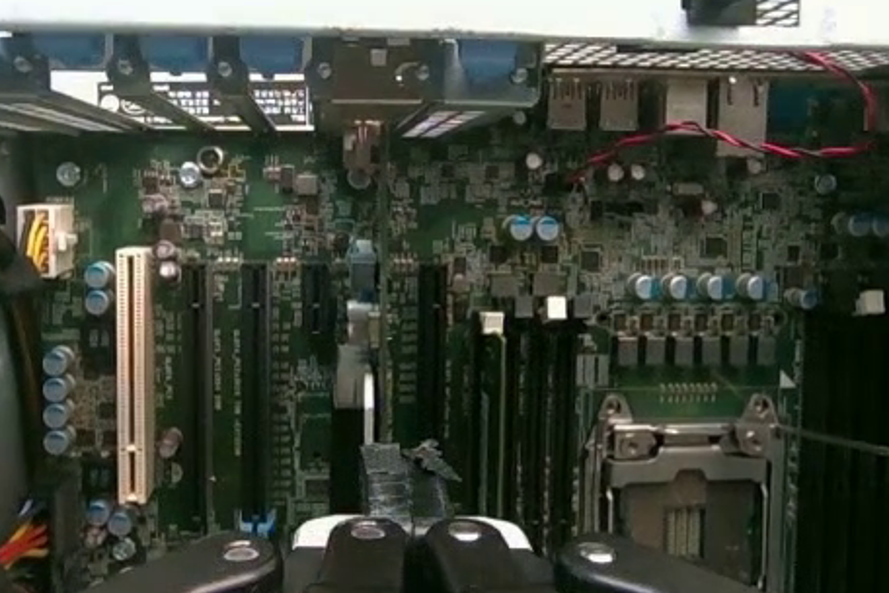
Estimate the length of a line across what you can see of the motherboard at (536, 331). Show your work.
True size ~ 27.4 cm
Edges: (44, 319), (804, 338)
Size in pixels = sqrt((804 - 44)**2 + (338 - 319)**2) = 760 px
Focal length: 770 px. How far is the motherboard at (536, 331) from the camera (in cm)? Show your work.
Depth = focal length * true size / size in pixels = 770 * 27.4 / 760 = 27.8 cm
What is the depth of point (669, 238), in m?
0.276
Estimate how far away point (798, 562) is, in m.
0.286
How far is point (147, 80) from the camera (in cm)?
15.8
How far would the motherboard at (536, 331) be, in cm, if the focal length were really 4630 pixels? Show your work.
Depth = focal length * true size / size in pixels = 4630 * 27.4 / 760 = 166.9 cm
